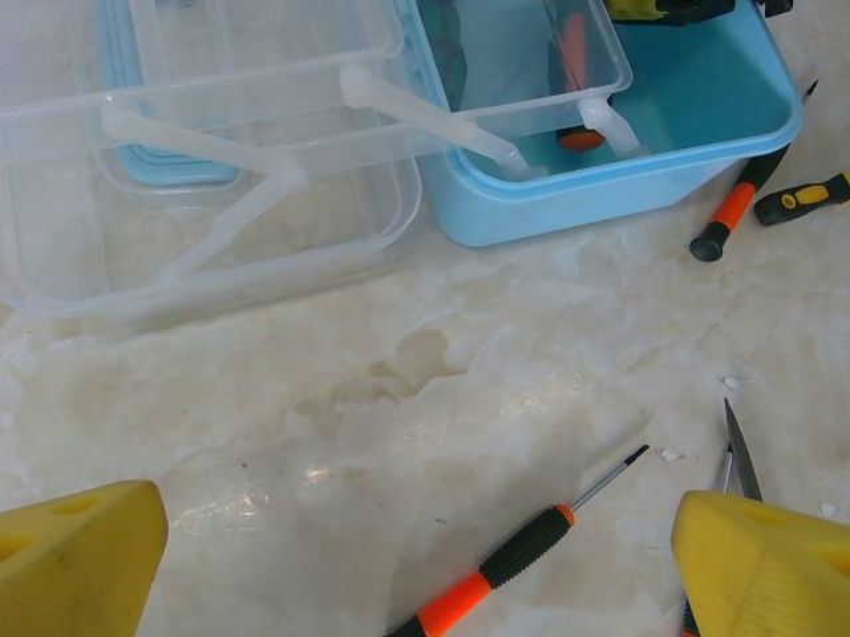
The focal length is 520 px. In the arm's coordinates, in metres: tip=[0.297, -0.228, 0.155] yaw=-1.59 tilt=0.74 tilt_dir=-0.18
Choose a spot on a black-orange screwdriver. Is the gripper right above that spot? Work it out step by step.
Black-orange screwdriver: at (513, 571)
Spot straight below the gripper: (371, 488)
Offset right in the picture ≈ 0.059 m
Offset up in the picture ≈ -0.033 m
Picture right, in the arm's axes = (cos(yaw), sin(yaw)) = (cos(-1.59), sin(-1.59)) = (-0.019, -1.000)
Picture up, in the arm's axes = (-sin(yaw), cos(yaw)) = (1.000, -0.019)
Move = offset right * picture right + offset up * picture up = 0.059 * (-0.019, -1.000) + (-0.033) * (1.000, -0.019) = (-0.034, -0.058) m
Goal = tip + move = (0.297, -0.228) + (-0.034, -0.058) = (0.263, -0.286) m
Distance to move = sqrt((-0.034)^2 + (-0.058)^2) = 0.067 m
Lined up (within 0.02 m)? 0.067 >= 0.02, so no
